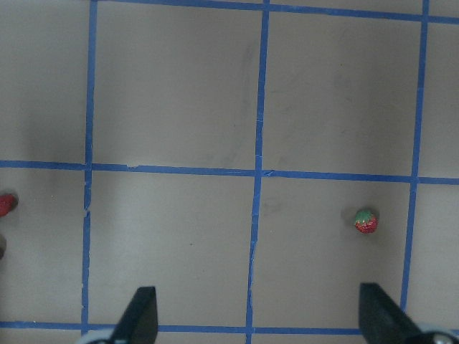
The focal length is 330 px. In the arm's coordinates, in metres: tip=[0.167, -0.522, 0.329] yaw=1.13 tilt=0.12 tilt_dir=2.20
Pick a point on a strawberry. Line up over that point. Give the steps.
Strawberry: at (366, 218)
Spot straight below the gripper: (228, 213)
Offset right in the picture: about 0.193 m
Offset up in the picture: about -0.012 m
Picture right, in the arm's axes = (cos(yaw), sin(yaw)) = (cos(1.13), sin(1.13)) = (0.427, 0.904)
Picture up, in the arm's axes = (-sin(yaw), cos(yaw)) = (-0.904, 0.427)
Move = offset right * picture right + offset up * picture up = 0.193 * (0.427, 0.904) + (-0.012) * (-0.904, 0.427) = (0.093, 0.169) m
Target = tip + move = (0.167, -0.522) + (0.093, 0.169) = (0.260, -0.353) m
Distance to move = sqrt(0.093^2 + 0.169^2) = 0.193 m
Lined up before the move (within 0.02 m)? 0.193 >= 0.02, so no
